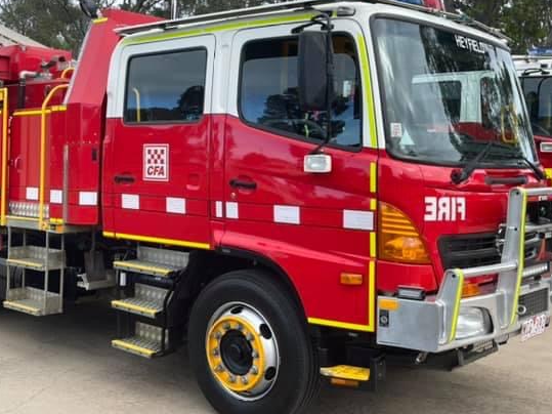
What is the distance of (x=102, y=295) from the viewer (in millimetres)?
6589

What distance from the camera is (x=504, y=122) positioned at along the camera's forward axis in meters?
4.99

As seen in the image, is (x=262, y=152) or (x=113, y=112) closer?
(x=262, y=152)

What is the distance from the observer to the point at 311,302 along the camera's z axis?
4.47 m

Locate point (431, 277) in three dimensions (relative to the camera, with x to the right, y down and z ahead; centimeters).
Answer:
(83, 37, 418)

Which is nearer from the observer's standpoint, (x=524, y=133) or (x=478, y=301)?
(x=478, y=301)

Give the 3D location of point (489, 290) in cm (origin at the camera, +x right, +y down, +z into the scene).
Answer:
(120, 47, 448)

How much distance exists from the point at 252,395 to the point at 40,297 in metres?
2.32

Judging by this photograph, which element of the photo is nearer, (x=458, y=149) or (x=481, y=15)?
(x=458, y=149)

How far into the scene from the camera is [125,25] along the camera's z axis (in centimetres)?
596

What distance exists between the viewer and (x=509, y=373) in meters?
6.51

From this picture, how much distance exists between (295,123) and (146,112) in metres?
1.33

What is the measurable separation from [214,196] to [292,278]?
799 mm

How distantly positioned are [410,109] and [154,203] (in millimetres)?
1944

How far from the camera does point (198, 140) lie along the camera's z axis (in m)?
5.03

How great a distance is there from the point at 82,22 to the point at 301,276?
1098 inches

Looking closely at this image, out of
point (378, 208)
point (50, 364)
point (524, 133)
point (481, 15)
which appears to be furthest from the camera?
point (481, 15)

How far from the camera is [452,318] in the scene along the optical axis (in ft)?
13.4

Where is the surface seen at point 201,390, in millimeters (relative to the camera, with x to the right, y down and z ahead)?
(-522, 1265, 5311)

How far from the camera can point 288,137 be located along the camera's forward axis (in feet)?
15.0

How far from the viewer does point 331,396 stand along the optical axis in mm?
5668

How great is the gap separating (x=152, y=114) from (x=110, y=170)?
60 cm

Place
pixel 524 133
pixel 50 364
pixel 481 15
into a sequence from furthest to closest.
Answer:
pixel 481 15
pixel 50 364
pixel 524 133
